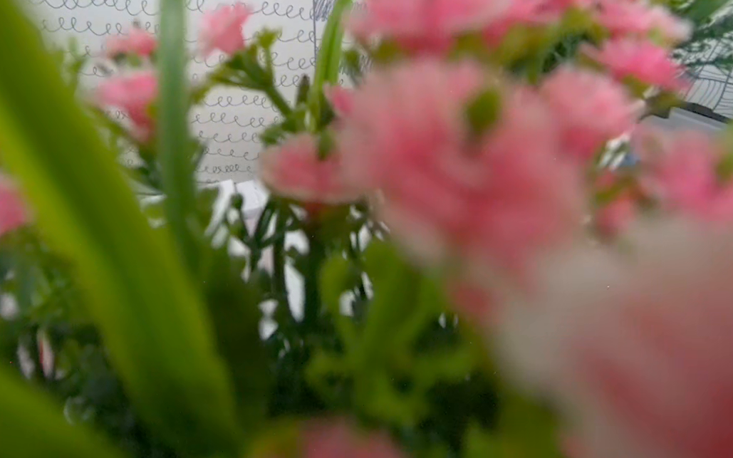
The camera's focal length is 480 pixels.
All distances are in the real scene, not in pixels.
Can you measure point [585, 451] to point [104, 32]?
Approximately 556 mm

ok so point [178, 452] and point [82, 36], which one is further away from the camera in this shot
Point [82, 36]

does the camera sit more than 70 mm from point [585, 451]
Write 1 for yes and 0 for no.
0

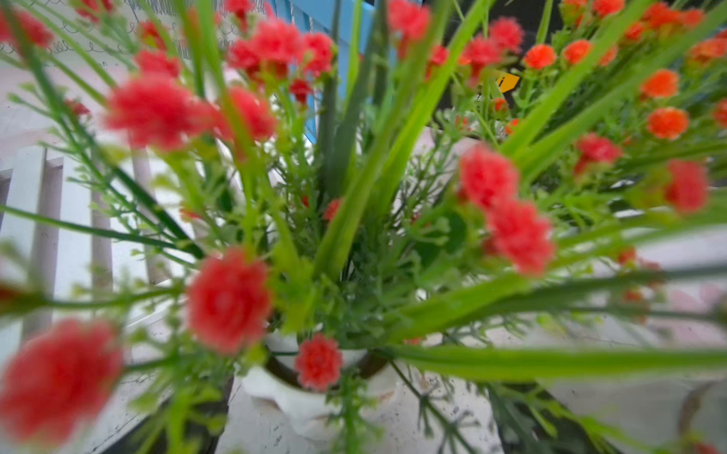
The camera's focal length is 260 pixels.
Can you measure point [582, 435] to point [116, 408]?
Approximately 212 mm

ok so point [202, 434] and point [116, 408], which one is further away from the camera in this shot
Point [116, 408]

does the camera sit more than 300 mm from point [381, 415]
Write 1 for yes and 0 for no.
0

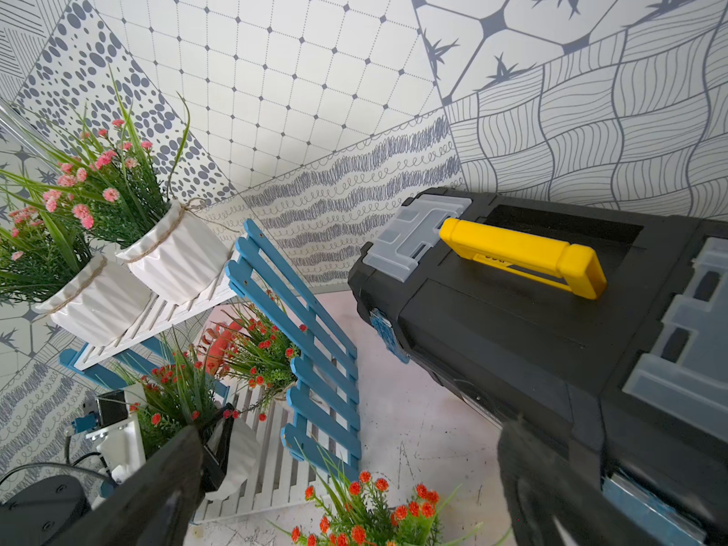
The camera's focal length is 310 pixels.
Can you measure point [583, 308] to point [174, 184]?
Approximately 716 mm

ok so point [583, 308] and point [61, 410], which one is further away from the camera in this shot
Point [61, 410]

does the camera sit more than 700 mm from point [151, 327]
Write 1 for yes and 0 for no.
0

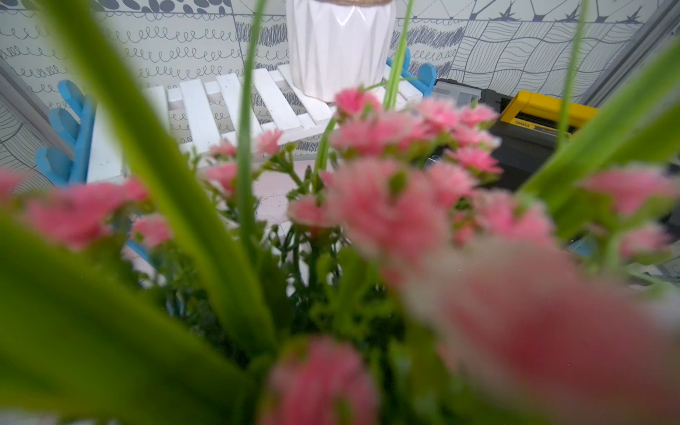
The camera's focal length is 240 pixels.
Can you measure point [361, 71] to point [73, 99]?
Approximately 219 mm

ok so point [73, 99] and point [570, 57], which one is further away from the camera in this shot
Point [570, 57]

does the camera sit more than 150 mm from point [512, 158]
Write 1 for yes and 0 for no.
1

